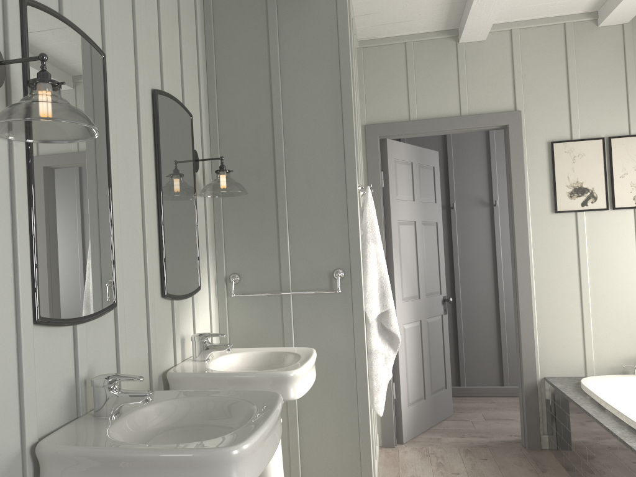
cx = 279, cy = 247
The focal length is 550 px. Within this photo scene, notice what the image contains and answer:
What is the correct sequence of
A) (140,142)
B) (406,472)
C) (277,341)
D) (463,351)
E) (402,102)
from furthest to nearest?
(463,351), (402,102), (406,472), (277,341), (140,142)

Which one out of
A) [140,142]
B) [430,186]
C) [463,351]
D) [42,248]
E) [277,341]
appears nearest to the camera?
[42,248]

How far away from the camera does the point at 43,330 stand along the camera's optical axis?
4.68 feet

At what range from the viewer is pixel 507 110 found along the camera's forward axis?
142 inches

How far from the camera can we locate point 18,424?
131 centimetres

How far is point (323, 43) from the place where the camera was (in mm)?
2805

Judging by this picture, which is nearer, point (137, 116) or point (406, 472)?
point (137, 116)

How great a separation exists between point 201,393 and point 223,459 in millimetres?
558

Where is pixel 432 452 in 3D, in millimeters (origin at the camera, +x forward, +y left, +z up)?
(3579, -996, -1339)

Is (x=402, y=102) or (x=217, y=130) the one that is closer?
(x=217, y=130)

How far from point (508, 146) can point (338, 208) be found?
1.52 meters

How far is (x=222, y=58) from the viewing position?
291 centimetres

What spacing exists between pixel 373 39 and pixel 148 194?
93.3 inches

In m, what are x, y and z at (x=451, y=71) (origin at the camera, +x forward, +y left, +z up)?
(3.67, -1.15, 1.18)

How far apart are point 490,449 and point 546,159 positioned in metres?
1.92

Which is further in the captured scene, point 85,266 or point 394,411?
point 394,411

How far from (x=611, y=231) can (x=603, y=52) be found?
114 cm

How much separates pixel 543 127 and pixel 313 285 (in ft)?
6.45

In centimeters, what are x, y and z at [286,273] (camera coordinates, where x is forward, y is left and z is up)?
(282, -3, -14)

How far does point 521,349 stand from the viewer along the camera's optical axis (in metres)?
3.55

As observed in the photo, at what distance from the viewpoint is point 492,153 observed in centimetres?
484

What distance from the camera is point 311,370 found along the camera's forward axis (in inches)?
88.4

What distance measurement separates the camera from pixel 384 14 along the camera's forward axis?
3383mm
